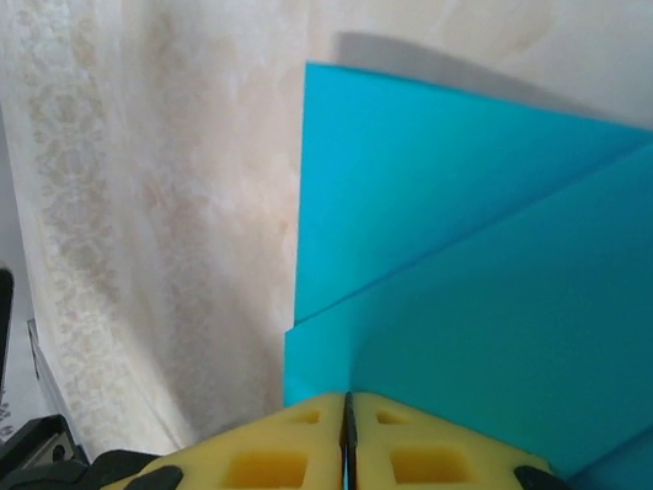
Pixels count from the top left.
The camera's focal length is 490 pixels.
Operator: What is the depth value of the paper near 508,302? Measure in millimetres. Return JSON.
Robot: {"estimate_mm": 64}
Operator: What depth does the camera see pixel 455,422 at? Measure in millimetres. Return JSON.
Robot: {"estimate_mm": 75}
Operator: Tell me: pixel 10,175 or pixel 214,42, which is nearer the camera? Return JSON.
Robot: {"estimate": "pixel 214,42"}
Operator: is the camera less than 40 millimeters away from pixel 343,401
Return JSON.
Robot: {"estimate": false}
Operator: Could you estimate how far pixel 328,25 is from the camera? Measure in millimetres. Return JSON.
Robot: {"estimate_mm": 86}
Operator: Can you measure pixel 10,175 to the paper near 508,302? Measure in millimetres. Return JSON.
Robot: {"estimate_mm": 581}
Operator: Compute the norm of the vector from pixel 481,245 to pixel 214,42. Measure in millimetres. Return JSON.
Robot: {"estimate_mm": 89}
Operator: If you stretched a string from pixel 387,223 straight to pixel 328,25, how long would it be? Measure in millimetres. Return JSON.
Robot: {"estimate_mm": 38}
